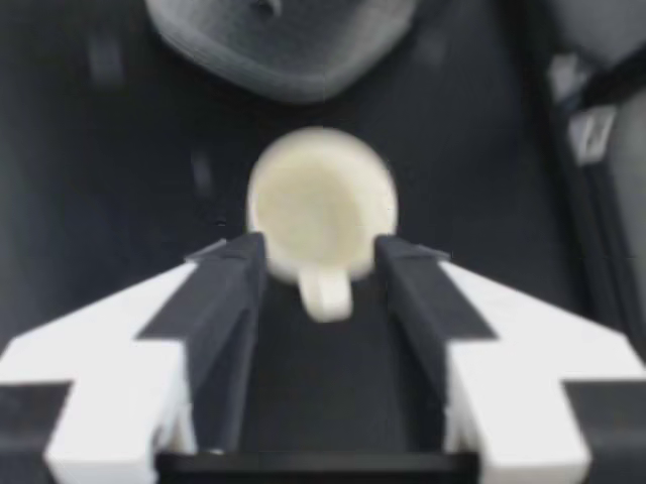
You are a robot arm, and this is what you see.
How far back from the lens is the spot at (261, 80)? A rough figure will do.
Approximately 16 inches

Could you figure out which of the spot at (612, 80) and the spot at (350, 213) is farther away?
The spot at (612, 80)

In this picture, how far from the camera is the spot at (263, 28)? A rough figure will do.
Approximately 16 inches

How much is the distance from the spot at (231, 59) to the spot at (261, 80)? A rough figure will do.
Approximately 1 inch

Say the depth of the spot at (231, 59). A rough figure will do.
Approximately 16 inches

